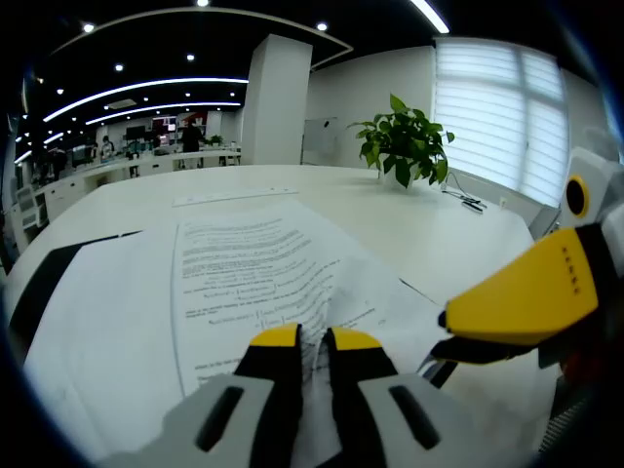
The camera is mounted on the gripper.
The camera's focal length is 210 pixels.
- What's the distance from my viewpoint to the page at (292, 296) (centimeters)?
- The camera is 14.5 cm from the page at (292, 296).
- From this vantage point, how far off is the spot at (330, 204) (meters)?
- I'd say 0.421 m.
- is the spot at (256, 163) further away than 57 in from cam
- Yes
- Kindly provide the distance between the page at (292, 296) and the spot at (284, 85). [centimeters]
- About 298.2 cm.
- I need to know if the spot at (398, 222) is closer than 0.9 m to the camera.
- Yes
